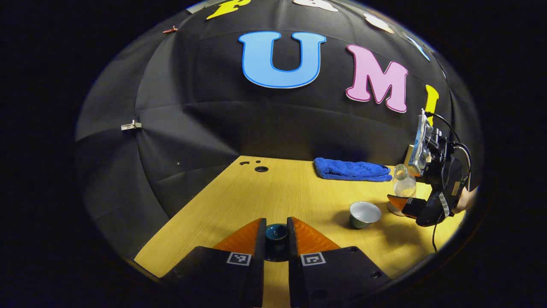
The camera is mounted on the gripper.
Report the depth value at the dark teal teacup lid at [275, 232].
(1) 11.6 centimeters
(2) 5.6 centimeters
1
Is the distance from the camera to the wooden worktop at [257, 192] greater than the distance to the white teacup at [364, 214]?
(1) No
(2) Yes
2
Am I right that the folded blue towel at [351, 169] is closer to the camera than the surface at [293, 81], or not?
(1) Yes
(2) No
2
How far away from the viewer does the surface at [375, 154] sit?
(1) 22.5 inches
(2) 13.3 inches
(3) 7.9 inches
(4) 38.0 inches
1
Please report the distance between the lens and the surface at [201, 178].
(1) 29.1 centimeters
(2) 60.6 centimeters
2
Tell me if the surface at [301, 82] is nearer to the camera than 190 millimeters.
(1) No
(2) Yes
1
